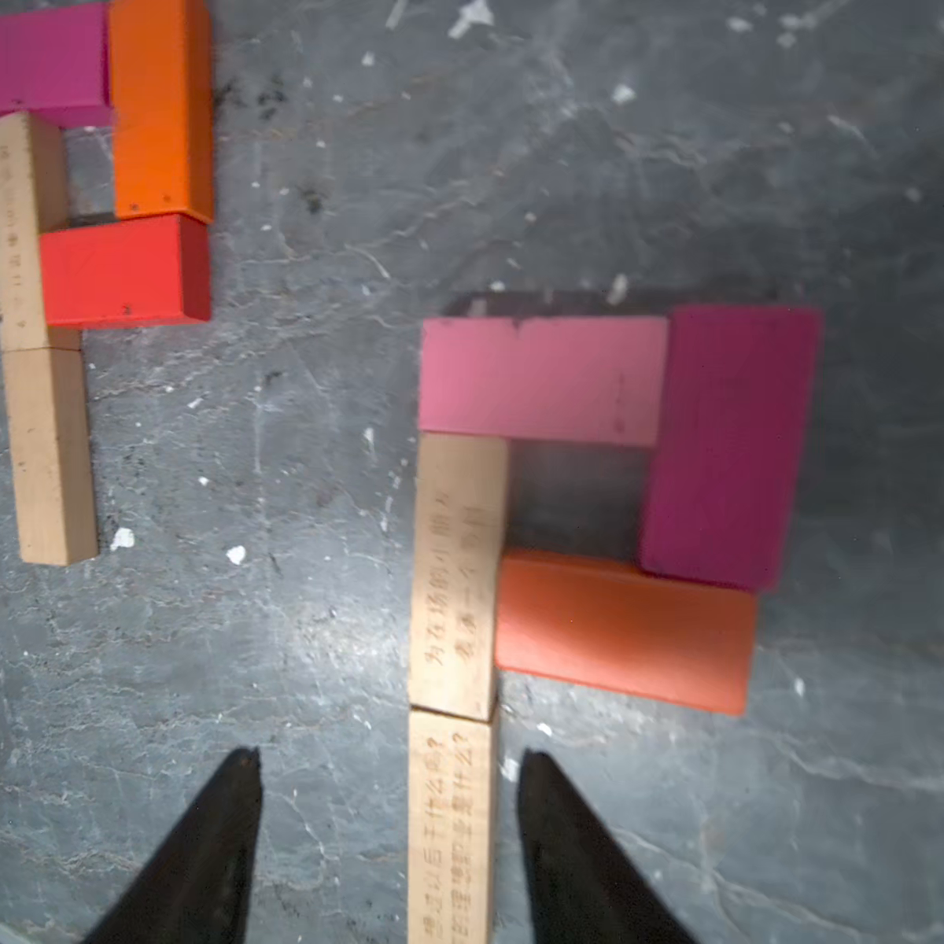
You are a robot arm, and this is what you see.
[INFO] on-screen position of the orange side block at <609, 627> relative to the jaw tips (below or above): Above.
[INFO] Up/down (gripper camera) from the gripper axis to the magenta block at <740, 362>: Up.
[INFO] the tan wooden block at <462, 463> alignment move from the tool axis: Right: 0.7 in and up: 1.0 in.
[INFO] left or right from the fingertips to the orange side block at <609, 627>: Right.
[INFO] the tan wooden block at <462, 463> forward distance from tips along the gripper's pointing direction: 2.7 in.
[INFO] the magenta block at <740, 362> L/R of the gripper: Right.
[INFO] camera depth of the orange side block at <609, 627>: 5.3 in.
